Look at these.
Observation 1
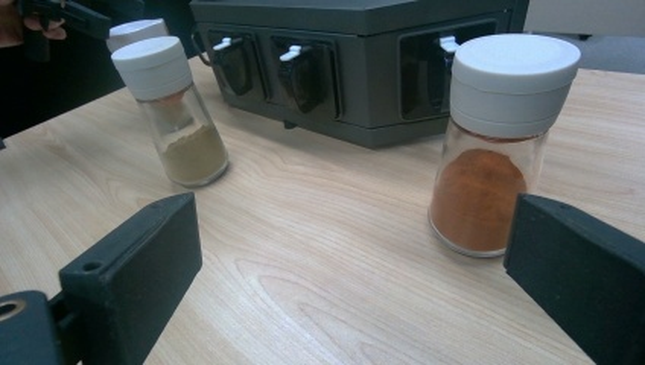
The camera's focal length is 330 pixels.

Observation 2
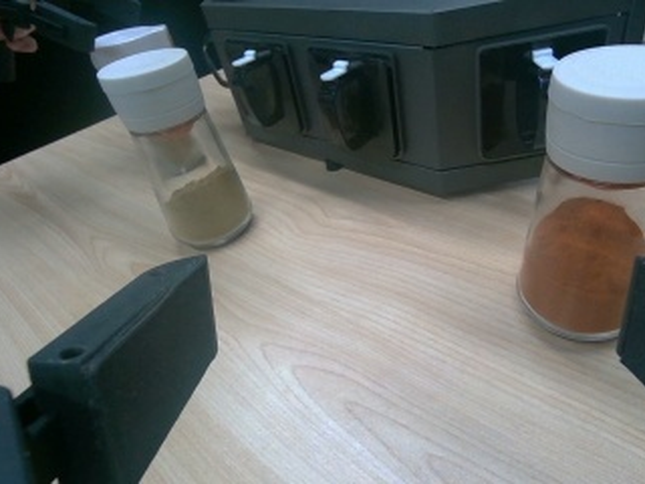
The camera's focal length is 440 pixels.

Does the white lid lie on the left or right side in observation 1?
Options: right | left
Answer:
left
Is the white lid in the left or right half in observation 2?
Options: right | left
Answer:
left
